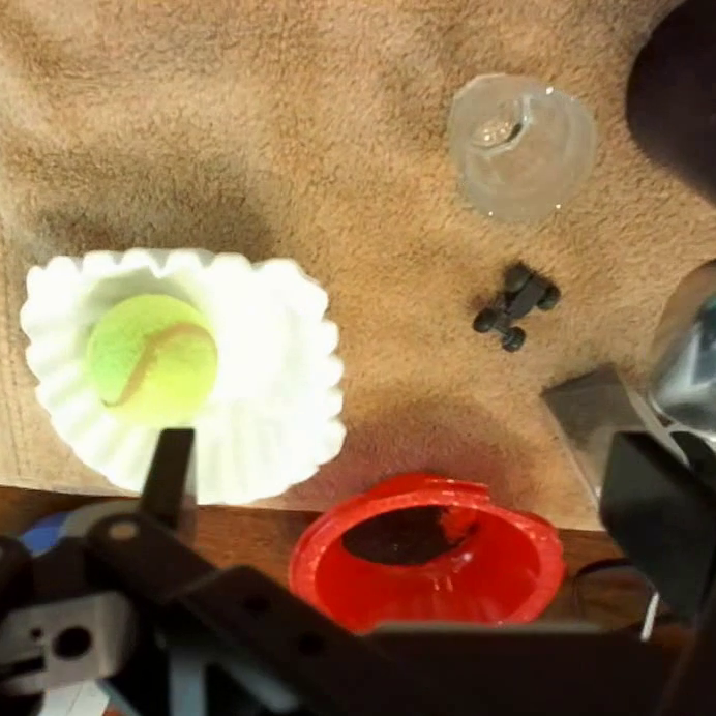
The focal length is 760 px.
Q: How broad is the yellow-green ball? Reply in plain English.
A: About 6.2 cm, judging by the image.
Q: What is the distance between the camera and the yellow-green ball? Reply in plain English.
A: Looks like 34.0 cm.
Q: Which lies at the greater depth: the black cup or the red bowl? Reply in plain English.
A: the red bowl
